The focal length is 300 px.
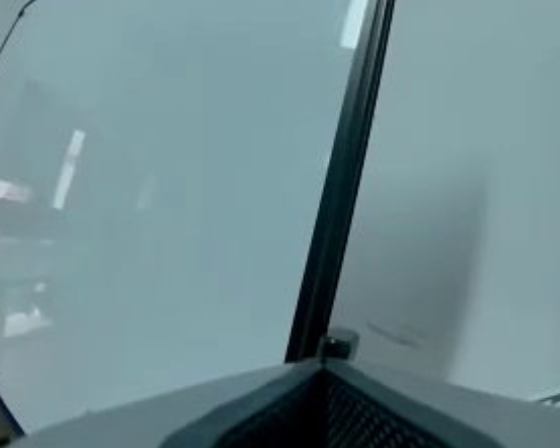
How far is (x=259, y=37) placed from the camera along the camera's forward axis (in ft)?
0.801

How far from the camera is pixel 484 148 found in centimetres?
48.7

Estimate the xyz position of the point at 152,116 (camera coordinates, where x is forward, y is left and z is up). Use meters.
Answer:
(0.290, 0.130, 0.107)

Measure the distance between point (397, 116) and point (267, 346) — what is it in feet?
2.009

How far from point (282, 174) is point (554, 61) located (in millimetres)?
612

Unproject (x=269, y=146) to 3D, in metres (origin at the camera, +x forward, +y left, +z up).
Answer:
(0.224, 0.008, 0.058)

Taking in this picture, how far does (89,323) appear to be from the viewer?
29.8cm

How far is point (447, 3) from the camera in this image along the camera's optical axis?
23.09 inches

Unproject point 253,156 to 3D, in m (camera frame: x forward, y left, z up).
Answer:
(0.229, 0.021, 0.051)

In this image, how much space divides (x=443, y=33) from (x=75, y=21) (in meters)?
0.783

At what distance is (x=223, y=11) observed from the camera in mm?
272

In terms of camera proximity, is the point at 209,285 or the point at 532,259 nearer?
the point at 209,285

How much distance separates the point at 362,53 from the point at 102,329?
1.135ft

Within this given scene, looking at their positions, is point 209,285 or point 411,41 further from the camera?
point 411,41

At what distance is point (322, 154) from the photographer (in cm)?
20.4

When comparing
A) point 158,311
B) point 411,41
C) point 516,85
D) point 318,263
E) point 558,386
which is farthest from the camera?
point 411,41

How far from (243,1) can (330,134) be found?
186mm

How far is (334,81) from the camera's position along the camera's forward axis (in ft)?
0.674

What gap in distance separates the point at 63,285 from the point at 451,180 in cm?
63.6

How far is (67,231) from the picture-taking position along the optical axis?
33.4 centimetres

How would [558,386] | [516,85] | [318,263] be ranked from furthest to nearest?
[516,85]
[558,386]
[318,263]

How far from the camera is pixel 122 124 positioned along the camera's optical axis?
1.025 ft

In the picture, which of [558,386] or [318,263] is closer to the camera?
[318,263]
